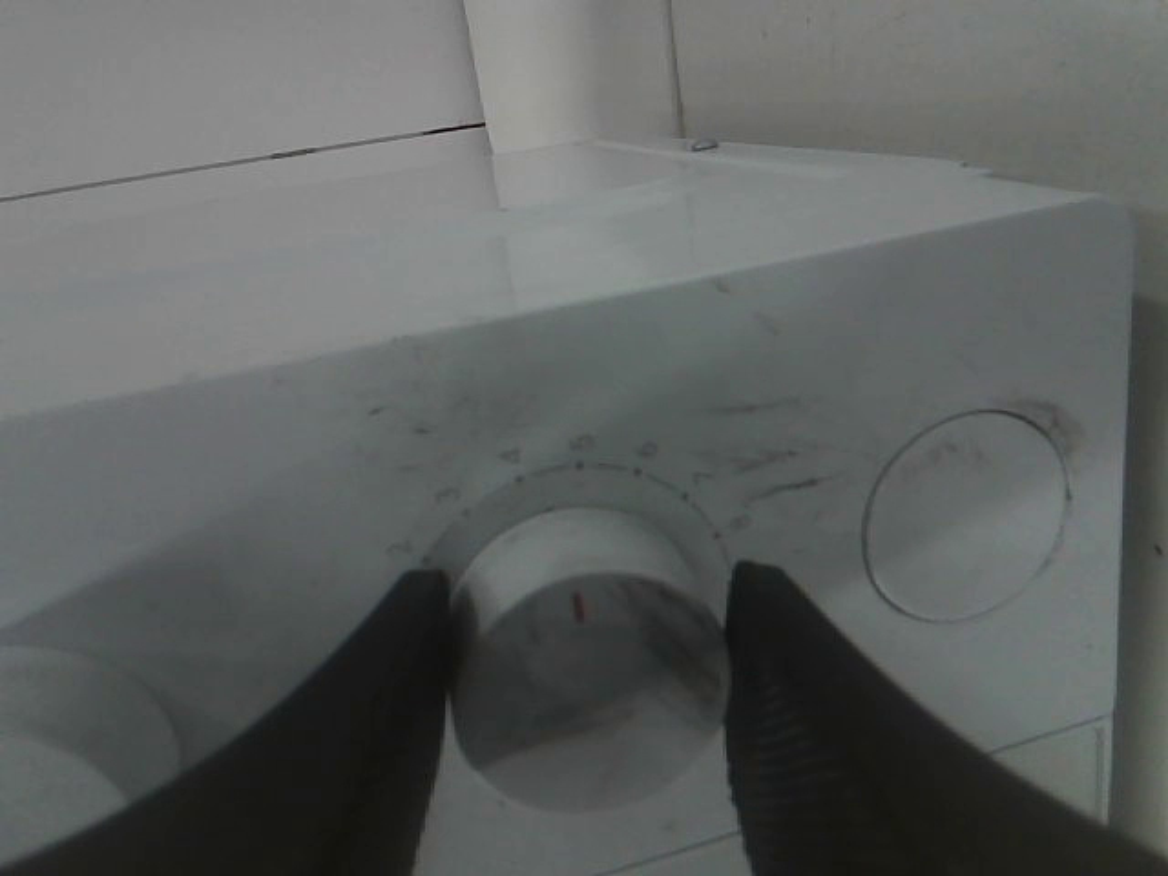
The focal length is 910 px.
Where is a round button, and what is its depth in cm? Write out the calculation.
Location: (968, 506)
Edges: (885, 597), (1045, 437)
Span in pixels = √((1045 - 885)² + (597 - 437)²) = 226 px
Actual span ≈ 3.5 cm
Distance = focal length · actual span / span in pixels = 910 · 3.5 / 226 = 14.1 cm
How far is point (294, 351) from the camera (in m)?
0.114
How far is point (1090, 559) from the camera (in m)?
0.151
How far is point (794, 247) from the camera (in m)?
0.130
